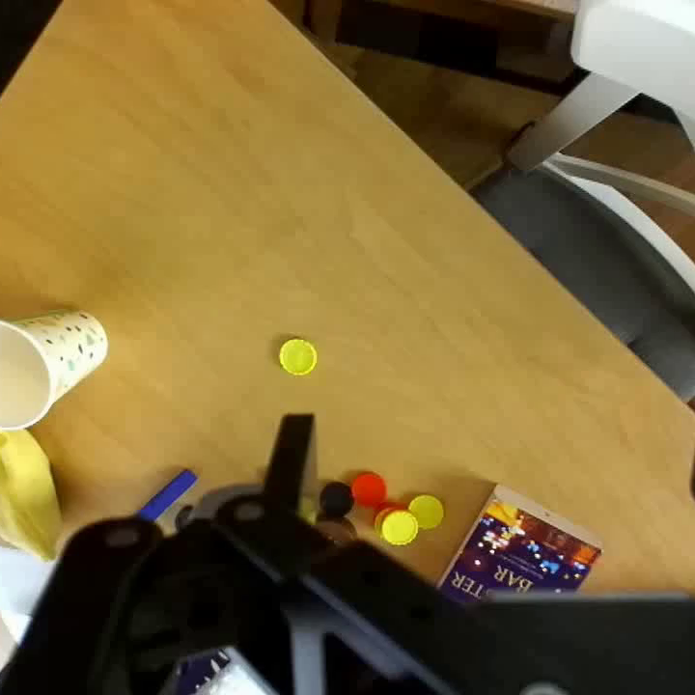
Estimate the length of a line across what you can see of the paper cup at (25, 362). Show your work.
Actual size ≈ 8.3 cm
Endpoints: (22, 319), (31, 425)
Apparent size = √((31 - 22)² + (425 - 319)²) = 106 px
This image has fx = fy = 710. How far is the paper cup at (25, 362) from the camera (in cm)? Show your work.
Distance from the camera = focal length · actual size / apparent size = 710 · 8.3 / 106 = 55.6 cm
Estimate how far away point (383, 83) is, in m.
1.234
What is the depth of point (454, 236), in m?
0.571
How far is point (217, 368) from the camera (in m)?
0.633
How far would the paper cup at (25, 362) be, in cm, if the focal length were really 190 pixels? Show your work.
Distance from the camera = focal length · actual size / apparent size = 190 · 8.3 / 106 = 14.9 cm
